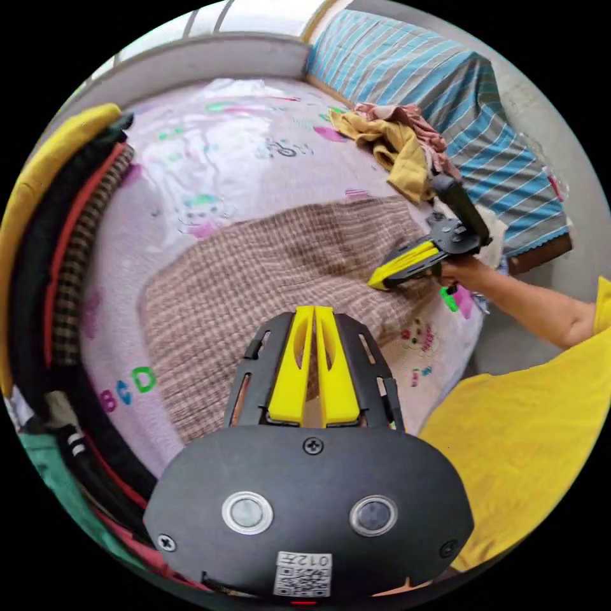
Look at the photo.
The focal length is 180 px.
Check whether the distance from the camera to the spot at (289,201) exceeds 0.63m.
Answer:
no
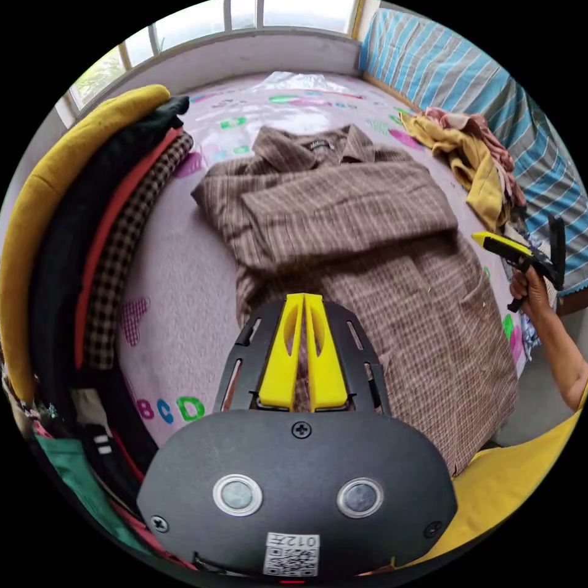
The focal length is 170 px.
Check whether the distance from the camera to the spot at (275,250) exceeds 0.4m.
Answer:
no
